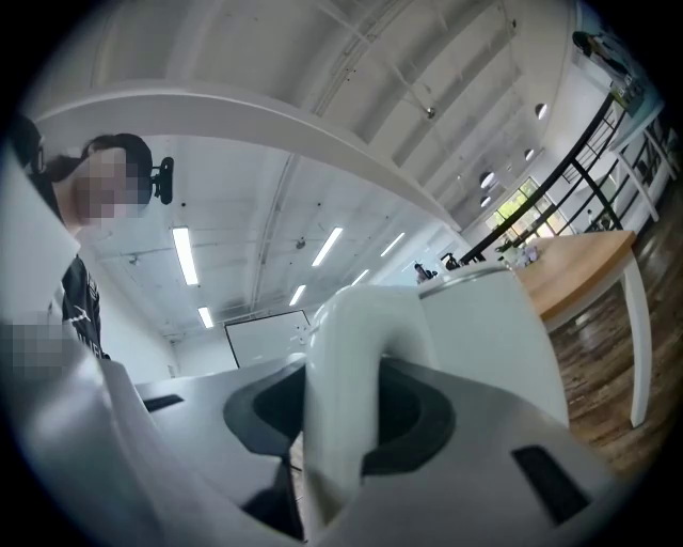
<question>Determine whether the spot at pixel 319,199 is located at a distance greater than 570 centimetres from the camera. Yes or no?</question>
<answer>no</answer>
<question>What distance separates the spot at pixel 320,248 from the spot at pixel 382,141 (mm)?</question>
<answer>2742 millimetres</answer>
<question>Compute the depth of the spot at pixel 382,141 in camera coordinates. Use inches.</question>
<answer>112.5 inches</answer>
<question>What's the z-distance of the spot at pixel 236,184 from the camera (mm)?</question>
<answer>2000 millimetres</answer>
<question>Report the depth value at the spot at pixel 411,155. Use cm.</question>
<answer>332.2 centimetres</answer>
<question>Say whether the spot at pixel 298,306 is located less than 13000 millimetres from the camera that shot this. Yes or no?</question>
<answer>yes</answer>
